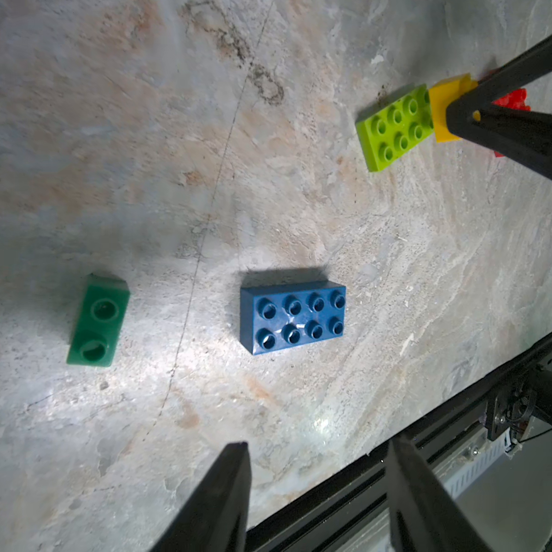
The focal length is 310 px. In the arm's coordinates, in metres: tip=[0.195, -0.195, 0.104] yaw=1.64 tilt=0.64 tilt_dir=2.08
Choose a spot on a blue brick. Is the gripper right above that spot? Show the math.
Blue brick: at (292, 316)
Spot straight below the gripper: (219, 344)
Offset right in the image ≈ 0.037 m
Offset up in the image ≈ 0.013 m
Image right, in the arm's axes = (cos(yaw), sin(yaw)) = (cos(1.64), sin(1.64)) = (-0.069, 0.998)
Image up, in the arm's axes = (-sin(yaw), cos(yaw)) = (-0.998, -0.069)
Move = offset right × image right + offset up × image up = 0.037 × (-0.069, 0.998) + 0.013 × (-0.998, -0.069) = (-0.016, 0.036) m
Goal = tip + move = (0.195, -0.195) + (-0.016, 0.036) = (0.179, -0.159) m
Length of the move = √((-0.016)² + 0.036²) = 0.039 m
Lined up (within 0.02 m)? 0.039 ≥ 0.02, so no
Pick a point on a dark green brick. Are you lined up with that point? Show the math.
Dark green brick: at (100, 319)
Spot straight below the gripper: (219, 344)
Offset right in the image ≈ -0.052 m
Offset up in the image ≈ 0.031 m
Image right, in the arm's axes = (cos(yaw), sin(yaw)) = (cos(1.64), sin(1.64)) = (-0.069, 0.998)
Image up, in the arm's axes = (-sin(yaw), cos(yaw)) = (-0.998, -0.069)
Move = offset right × image right + offset up × image up = -0.052 × (-0.069, 0.998) + 0.031 × (-0.998, -0.069) = (-0.027, -0.054) m
Goal = tip + move = (0.195, -0.195) + (-0.027, -0.054) = (0.168, -0.249) m
Length of the move = √((-0.027)² + (-0.054)²) = 0.060 m
Lined up (within 0.02 m)? 0.060 ≥ 0.02, so no
